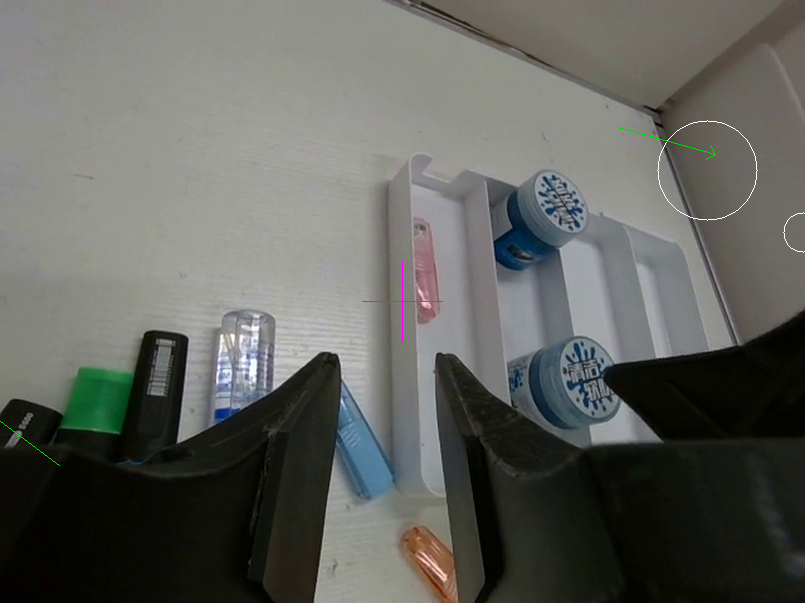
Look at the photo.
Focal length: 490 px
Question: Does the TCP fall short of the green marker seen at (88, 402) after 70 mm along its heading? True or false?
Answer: false

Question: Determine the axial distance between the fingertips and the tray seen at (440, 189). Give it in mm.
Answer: 285 mm

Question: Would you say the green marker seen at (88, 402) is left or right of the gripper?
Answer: left

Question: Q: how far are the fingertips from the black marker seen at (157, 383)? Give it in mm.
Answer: 178 mm

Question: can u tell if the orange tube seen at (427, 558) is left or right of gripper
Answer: right

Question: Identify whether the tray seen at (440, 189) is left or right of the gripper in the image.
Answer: right

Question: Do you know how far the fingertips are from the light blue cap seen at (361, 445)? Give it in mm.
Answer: 179 mm

